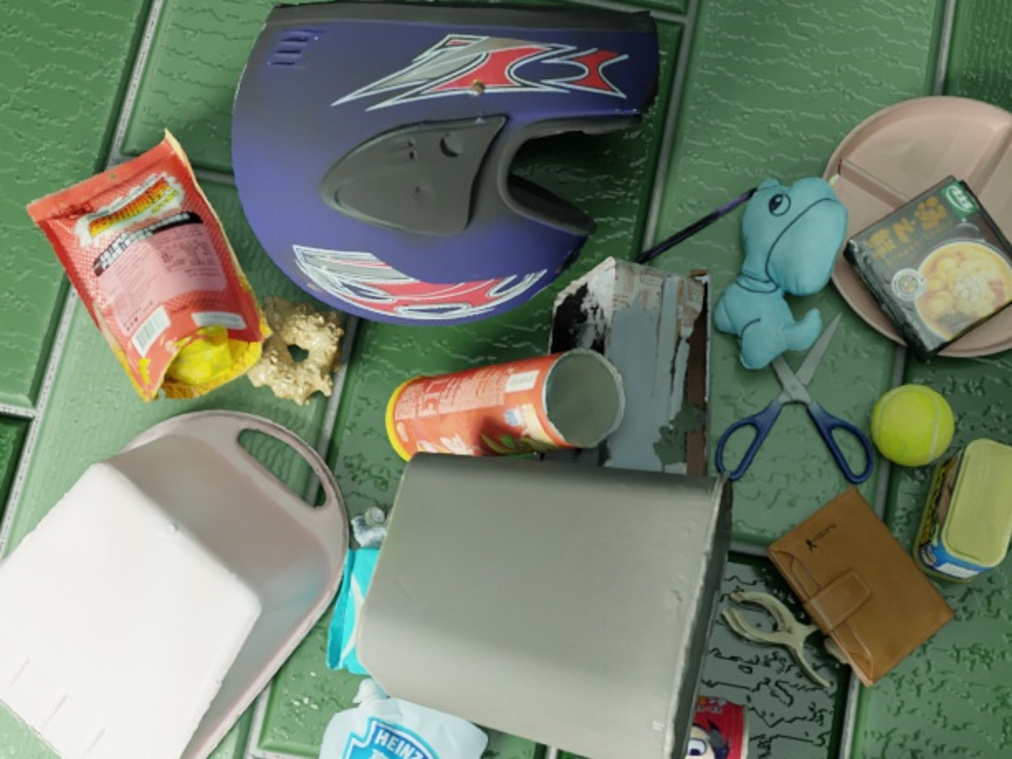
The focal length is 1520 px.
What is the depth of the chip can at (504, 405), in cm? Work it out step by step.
Edge pixels: (386, 414), (624, 396)
Real size parallel to the image plane ≈ 17.4 cm
Size in the image = √((624 − 386)² + (414 − 396)²) = 239 px
Depth = focal length × real size ÷ size in the image = 1520 × 17.4 ÷ 239 = 110.7 cm
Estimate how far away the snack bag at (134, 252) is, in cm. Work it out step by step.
Edge pixels: (101, 173), (214, 389)
Real size parallel to the image plane ≈ 18.8 cm
Size in the image = √((214 − 101)² + (389 − 173)²) = 244 px
Depth = focal length × real size ÷ size in the image = 1520 × 18.8 ÷ 244 = 117.1 cm
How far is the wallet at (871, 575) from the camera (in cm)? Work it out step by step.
Edge pixels: (804, 519), (912, 653)
Real size parallel to the image plane ≈ 13.3 cm
Size in the image = √((912 − 804)² + (653 − 519)²) = 172 px
Depth = focal length × real size ÷ size in the image = 1520 × 13.3 ÷ 172 = 117.5 cm
